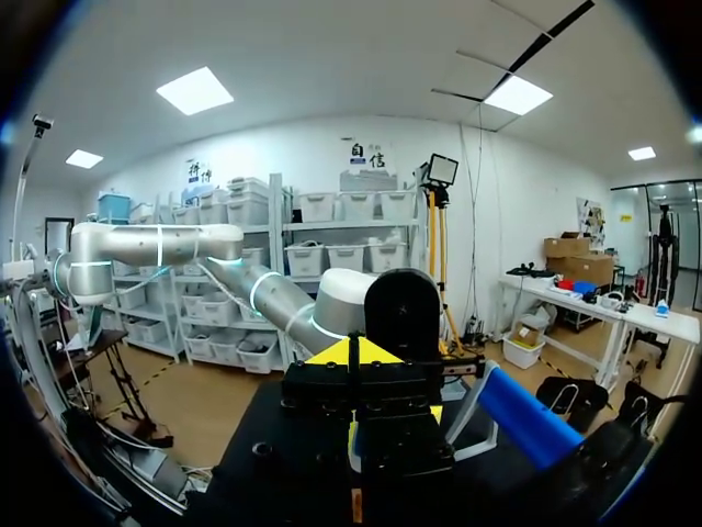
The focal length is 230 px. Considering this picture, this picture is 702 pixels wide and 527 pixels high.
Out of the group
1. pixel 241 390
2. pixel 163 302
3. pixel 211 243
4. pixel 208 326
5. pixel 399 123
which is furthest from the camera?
pixel 399 123

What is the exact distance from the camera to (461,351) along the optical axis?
6.975 ft

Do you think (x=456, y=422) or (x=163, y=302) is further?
(x=163, y=302)

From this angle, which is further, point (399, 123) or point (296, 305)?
point (399, 123)

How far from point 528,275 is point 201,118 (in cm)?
376.7

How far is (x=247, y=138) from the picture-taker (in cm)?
220.8

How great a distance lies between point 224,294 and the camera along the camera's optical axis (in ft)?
6.258

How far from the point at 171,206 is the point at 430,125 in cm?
296.4

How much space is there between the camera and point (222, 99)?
1516mm

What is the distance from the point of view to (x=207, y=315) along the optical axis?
1687 mm

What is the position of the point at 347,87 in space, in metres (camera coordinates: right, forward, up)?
(-0.078, 1.712, 1.550)

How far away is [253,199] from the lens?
1797 mm

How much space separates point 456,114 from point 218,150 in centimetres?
281.4

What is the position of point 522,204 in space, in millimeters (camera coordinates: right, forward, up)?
(2207, 2424, 683)

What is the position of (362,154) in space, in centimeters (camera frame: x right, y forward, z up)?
(7.2, 228.5, 108.0)

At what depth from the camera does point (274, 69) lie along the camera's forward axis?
4.332 ft

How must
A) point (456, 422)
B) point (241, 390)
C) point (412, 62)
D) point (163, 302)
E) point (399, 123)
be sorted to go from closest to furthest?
point (456, 422) → point (412, 62) → point (241, 390) → point (163, 302) → point (399, 123)

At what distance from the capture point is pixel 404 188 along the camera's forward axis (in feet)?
7.603

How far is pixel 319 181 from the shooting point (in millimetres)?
2283

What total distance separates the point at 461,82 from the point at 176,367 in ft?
13.057

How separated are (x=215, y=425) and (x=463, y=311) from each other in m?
2.681

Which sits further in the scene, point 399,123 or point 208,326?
point 399,123

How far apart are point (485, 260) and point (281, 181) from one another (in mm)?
2331
